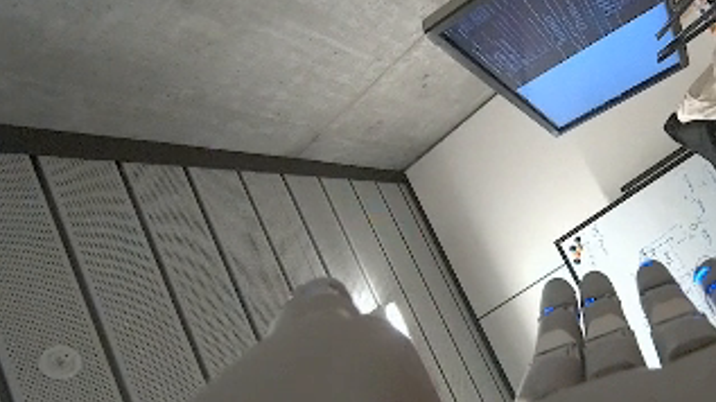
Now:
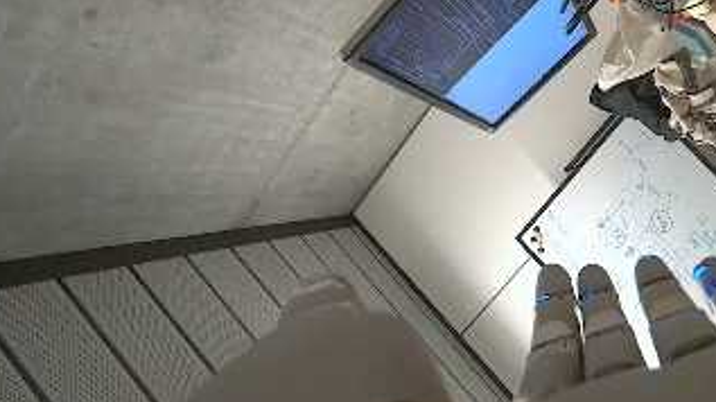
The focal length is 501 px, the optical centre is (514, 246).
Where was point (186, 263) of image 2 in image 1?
[237, 178]
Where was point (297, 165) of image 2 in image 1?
[361, 112]
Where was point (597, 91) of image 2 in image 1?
[673, 120]
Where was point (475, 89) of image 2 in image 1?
[549, 90]
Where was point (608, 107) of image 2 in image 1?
[681, 139]
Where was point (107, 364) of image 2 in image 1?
[142, 256]
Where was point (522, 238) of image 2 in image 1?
[561, 244]
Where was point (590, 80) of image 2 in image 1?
[669, 108]
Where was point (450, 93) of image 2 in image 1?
[523, 89]
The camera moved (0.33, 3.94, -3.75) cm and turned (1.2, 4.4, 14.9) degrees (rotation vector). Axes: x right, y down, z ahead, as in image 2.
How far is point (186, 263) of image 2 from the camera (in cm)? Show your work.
In image 1: (237, 178)
Lens distortion: small
With the camera's turn undone = (237, 178) rotated by (-1.2, -4.4, -14.9) degrees = (178, 268)
Disparity in x = 178 - 186 = -8 px, too small to triangulate
Depth ~ 175.8 cm
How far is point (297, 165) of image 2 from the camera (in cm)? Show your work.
In image 1: (361, 112)
Lens distortion: small, but non-square pixels can throw off triangulation
Depth ~ 206.3 cm
